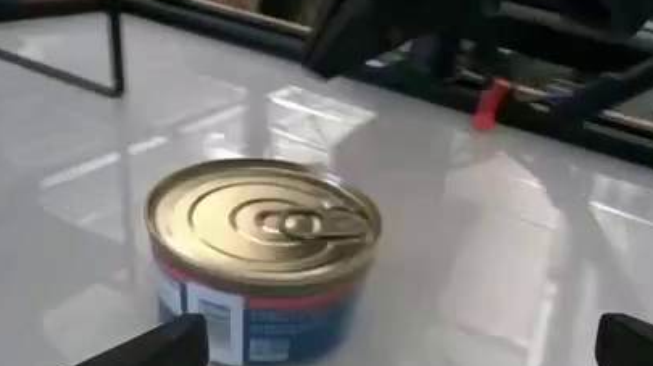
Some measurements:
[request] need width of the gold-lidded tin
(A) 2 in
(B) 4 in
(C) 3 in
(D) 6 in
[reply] C
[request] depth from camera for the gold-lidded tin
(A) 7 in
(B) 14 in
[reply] A
